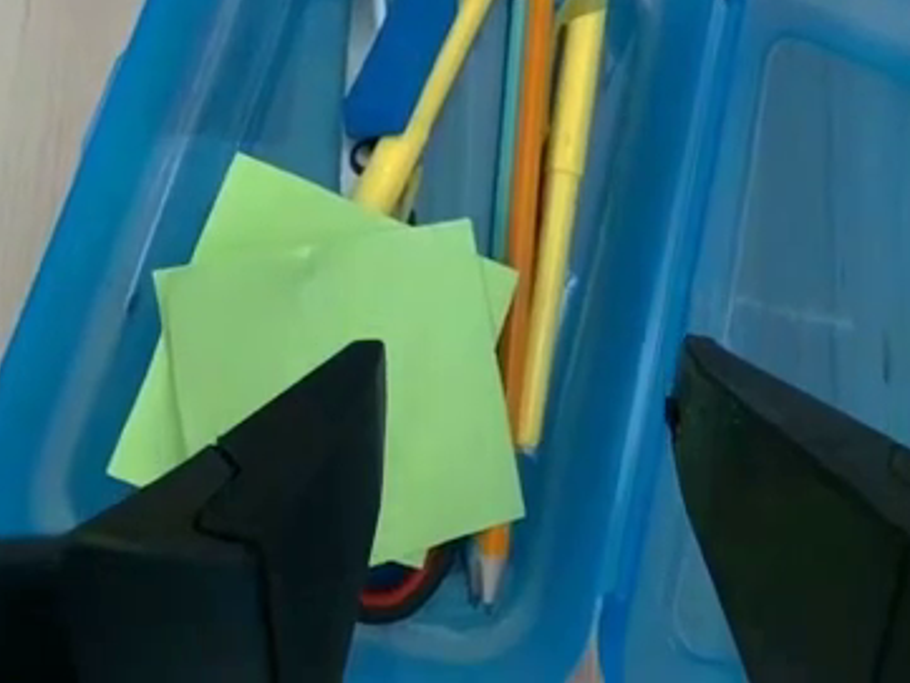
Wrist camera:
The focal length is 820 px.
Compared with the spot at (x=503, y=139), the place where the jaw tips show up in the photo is lower.
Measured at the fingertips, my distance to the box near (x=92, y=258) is 13.7 centimeters.
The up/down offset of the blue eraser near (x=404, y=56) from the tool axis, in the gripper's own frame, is 2.2 centimeters up.
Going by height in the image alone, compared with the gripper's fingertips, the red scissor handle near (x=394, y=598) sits lower.
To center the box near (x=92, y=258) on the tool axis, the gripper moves 10.0 centimeters to the left and 2.0 centimeters down.
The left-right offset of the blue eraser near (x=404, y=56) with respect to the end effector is 2.4 centimeters to the left.
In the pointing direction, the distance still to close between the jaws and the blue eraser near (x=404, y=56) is 13.7 centimeters.
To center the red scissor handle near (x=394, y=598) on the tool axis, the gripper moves 2.5 centimeters to the left and 9.5 centimeters down.
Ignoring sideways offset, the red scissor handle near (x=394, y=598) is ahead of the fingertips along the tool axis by 5.8 centimeters.
